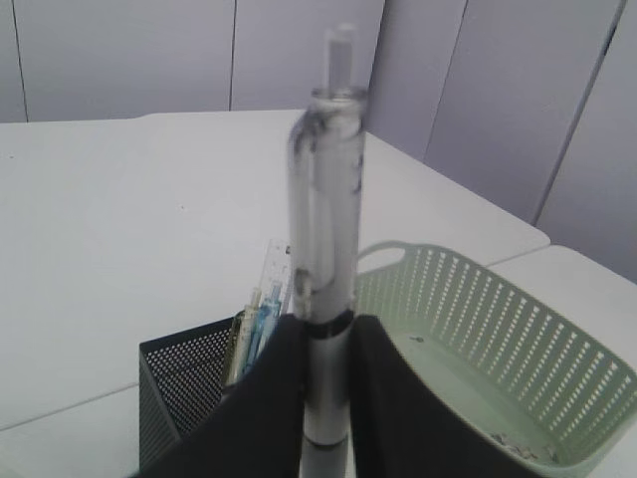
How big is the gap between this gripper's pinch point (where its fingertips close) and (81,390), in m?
0.317

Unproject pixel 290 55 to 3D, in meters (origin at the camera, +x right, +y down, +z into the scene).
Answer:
(-0.069, -0.398, 1.169)

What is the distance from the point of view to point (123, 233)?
555mm

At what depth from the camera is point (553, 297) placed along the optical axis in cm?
58.4

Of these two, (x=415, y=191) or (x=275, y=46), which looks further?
(x=275, y=46)

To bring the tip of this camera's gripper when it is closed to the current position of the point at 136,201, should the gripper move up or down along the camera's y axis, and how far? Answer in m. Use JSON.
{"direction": "up", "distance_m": 0.058}

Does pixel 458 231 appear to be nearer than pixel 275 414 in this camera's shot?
No

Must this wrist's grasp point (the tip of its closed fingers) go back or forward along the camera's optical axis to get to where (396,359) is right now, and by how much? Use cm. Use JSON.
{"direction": "back", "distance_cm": 2.6}

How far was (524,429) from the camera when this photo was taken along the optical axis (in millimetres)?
394

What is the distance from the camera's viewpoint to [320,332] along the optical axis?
0.343 ft

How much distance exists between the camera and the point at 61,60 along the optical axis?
0.896 meters

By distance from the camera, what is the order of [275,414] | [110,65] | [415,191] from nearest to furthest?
[275,414] → [415,191] → [110,65]

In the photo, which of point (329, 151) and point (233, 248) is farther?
point (233, 248)

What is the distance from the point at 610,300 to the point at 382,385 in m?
0.618

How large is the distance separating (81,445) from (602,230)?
0.831 meters

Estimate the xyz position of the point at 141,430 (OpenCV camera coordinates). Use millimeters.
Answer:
(-104, 122, 290)

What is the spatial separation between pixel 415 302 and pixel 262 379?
1.327 ft

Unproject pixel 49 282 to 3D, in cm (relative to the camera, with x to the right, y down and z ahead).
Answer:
(-25.4, 5.6, 46.4)

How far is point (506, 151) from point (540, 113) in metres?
0.112

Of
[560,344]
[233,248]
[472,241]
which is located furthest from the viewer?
[472,241]

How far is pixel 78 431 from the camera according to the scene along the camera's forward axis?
33.6 cm

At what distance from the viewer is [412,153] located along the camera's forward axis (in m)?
1.275

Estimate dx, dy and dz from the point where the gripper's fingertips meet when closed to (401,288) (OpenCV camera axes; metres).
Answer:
(0.076, 0.030, 0.344)

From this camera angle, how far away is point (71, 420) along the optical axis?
0.342 meters

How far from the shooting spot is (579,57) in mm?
839

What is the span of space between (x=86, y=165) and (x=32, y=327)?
333 mm

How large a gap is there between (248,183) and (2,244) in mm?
317
